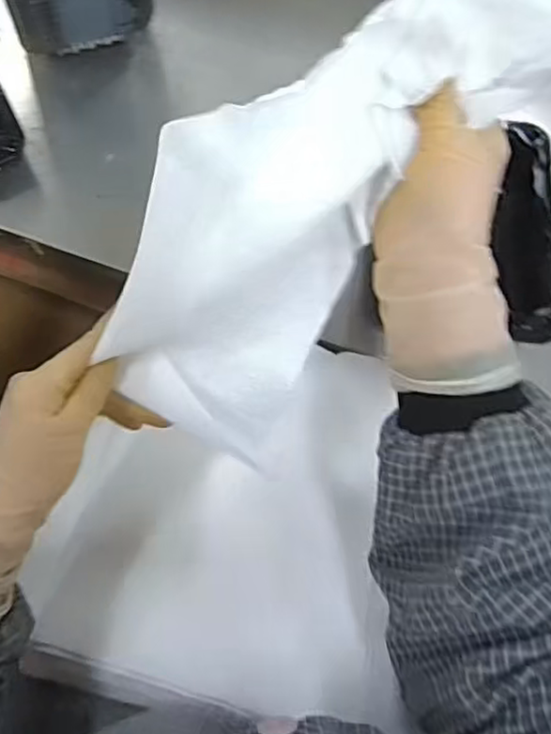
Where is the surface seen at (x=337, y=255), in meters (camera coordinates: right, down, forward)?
(0.036, -0.073, 0.416)

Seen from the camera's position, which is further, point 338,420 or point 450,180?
point 338,420

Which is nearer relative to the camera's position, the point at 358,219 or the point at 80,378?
the point at 80,378

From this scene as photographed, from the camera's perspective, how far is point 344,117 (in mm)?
370

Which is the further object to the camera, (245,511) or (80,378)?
(245,511)

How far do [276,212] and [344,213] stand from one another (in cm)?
5.2

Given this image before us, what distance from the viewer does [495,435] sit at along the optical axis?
36.6cm

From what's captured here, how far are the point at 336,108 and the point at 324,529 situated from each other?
0.276 meters

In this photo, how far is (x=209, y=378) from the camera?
1.293 ft

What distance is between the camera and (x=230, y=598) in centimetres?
44.9

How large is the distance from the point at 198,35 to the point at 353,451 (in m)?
0.422

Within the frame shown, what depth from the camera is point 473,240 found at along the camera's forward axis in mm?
367

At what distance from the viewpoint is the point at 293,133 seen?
14.50 inches

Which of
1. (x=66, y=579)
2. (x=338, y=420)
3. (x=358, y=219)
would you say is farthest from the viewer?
(x=338, y=420)

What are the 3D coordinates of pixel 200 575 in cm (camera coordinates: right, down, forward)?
(-5.4, 13.4, 45.3)

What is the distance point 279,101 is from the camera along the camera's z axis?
36.0cm

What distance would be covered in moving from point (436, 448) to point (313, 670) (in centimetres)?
16.3

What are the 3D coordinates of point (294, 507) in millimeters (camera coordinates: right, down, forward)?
(8, 91, 477)

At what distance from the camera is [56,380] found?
1.179ft

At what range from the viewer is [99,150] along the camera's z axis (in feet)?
1.804

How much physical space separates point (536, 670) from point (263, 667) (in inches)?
6.11

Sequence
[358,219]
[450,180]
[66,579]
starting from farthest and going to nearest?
[66,579] > [358,219] > [450,180]

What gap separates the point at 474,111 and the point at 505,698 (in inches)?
11.73
